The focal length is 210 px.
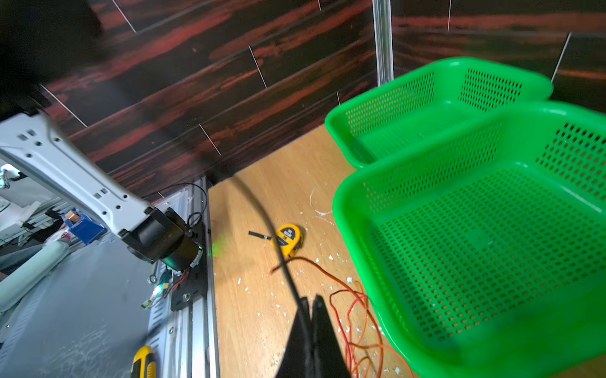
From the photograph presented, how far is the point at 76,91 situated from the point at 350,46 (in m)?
0.76

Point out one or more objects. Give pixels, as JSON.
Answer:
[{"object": "gripped black strand", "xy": [288, 275]}]

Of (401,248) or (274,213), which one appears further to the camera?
(274,213)

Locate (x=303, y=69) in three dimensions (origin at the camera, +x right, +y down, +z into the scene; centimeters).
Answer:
(-1.0, -35.6, 68.3)

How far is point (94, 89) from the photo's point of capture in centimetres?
51.4

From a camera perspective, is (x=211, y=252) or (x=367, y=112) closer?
(x=211, y=252)

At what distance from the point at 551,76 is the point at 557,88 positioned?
0.083 feet

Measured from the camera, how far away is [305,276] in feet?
1.23

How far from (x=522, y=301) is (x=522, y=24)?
463mm

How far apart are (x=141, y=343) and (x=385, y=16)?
984 mm

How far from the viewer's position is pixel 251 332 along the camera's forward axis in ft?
1.13

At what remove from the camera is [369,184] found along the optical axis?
0.35 m

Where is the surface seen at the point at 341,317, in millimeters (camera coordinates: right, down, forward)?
(52, 182, 314)

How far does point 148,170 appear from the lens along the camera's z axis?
0.66 meters

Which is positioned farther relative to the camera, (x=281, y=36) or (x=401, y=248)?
(x=281, y=36)

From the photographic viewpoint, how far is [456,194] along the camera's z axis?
1.235 ft

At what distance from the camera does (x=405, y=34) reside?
0.65m

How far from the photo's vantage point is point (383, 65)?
0.76m
